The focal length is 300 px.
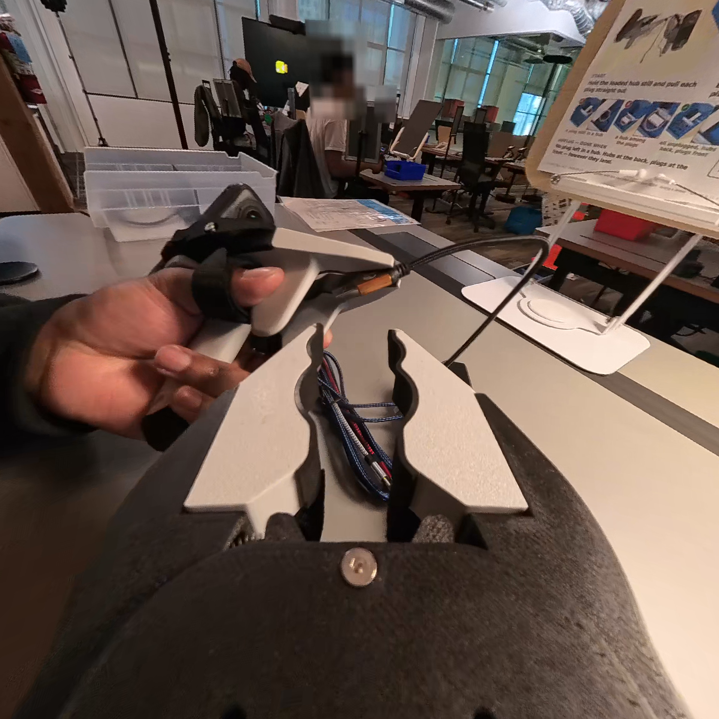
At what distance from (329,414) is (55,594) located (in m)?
0.18

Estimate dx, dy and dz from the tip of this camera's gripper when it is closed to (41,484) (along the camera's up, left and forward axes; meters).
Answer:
(-0.095, 0.207, 0.044)

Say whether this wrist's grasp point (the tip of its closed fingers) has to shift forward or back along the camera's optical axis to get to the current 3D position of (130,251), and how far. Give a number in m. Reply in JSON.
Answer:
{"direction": "forward", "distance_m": 0.318}

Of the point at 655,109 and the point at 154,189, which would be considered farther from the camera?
the point at 154,189

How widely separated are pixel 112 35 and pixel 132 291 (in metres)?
7.52

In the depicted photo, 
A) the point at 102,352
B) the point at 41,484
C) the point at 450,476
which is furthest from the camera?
the point at 41,484

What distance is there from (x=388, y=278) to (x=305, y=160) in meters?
2.22

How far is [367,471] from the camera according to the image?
0.22 meters

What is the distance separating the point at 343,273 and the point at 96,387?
14.2cm

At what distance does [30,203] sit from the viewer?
9.023ft

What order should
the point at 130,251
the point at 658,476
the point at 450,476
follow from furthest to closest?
the point at 130,251, the point at 658,476, the point at 450,476

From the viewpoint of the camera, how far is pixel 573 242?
4.608ft

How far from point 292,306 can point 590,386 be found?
34.7cm

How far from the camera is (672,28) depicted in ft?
1.07

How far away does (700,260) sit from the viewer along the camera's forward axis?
1338mm

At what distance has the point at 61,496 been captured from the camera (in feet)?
0.64

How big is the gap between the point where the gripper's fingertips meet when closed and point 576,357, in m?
0.34

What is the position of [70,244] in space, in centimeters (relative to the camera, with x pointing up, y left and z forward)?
(17.8, 44.7, 46.7)

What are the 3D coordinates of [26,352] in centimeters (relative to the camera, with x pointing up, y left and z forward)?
(0.3, 16.2, 14.7)

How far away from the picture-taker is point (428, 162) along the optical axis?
479.5 centimetres

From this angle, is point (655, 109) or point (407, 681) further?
point (655, 109)

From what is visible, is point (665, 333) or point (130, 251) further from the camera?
point (665, 333)

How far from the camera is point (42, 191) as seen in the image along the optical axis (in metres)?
2.08

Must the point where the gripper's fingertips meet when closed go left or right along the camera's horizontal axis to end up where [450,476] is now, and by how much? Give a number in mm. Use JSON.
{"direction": "right", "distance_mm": 23}

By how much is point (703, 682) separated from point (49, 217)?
0.93 metres

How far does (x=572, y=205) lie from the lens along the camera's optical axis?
0.43m

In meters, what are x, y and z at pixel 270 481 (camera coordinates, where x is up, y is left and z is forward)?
(-0.027, 0.020, 0.068)
